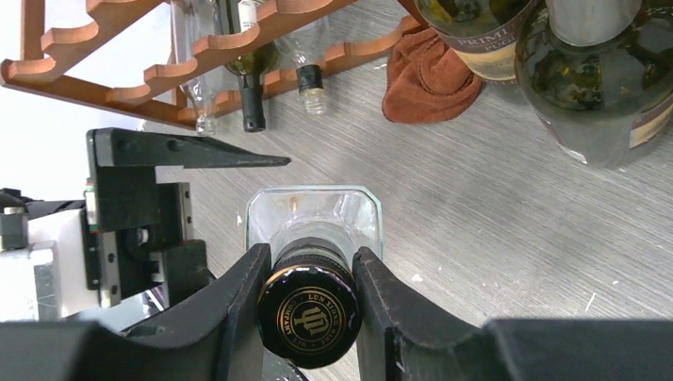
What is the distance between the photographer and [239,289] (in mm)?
97

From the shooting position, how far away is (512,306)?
0.378 meters

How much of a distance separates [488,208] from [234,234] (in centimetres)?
35.9

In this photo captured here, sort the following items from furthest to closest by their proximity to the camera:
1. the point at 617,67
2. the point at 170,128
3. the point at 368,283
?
the point at 170,128
the point at 617,67
the point at 368,283

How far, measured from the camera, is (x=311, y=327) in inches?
4.31

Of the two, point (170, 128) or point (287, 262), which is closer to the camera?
point (287, 262)

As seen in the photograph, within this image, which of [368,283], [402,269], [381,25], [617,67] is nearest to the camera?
[368,283]

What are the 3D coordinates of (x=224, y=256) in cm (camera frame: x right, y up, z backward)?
(-16.8, -10.0, -60.3)

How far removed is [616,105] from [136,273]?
287mm

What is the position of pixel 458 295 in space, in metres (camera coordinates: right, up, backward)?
(0.121, -0.104, -0.405)

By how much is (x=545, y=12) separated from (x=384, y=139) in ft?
0.903

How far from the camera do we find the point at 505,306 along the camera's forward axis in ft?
1.248

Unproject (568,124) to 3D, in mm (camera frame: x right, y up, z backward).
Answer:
(118, 33, -213)

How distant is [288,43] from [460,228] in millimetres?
292

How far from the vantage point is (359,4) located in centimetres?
49.9

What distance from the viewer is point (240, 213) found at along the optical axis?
59.0 cm

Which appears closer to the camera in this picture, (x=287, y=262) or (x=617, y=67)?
(x=287, y=262)

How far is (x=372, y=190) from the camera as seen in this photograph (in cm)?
46.9

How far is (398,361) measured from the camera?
6.7cm

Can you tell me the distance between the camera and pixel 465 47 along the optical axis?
26.4cm

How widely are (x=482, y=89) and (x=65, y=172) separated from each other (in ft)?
2.566

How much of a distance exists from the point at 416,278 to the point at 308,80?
0.831 ft
